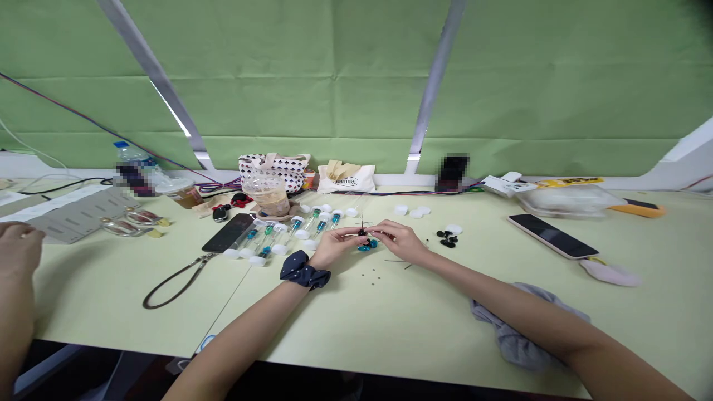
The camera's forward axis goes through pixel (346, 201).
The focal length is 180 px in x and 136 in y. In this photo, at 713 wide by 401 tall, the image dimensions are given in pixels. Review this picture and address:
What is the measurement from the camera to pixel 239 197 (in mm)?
604

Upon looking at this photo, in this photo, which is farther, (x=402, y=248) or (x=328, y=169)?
(x=328, y=169)

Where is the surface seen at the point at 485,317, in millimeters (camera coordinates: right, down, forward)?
(220, 243, 280)

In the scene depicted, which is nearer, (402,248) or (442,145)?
(402,248)

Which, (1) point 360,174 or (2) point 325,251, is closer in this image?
(2) point 325,251

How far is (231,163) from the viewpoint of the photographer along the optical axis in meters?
0.653

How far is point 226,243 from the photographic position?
0.446 metres

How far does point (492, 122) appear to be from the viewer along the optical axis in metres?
0.462

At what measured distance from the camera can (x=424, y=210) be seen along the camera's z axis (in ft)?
1.736

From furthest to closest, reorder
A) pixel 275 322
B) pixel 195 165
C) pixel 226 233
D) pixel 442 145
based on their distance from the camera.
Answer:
pixel 195 165 > pixel 442 145 > pixel 226 233 > pixel 275 322

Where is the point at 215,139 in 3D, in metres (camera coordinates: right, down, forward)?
(-0.448, -0.278, 0.604)

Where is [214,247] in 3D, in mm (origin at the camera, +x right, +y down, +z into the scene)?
(-322, 149, 432)

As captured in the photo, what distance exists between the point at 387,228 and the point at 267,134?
541mm

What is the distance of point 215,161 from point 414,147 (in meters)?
0.722

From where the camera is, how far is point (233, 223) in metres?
0.501

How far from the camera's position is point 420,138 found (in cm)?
58.7

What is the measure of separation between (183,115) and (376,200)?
77.1 centimetres

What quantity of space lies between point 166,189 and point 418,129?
0.814m

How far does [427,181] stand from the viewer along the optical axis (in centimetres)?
63.8

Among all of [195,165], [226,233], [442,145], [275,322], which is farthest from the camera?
[195,165]

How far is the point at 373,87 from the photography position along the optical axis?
0.455 metres

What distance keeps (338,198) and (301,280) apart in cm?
34.6

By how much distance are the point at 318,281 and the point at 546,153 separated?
787 mm
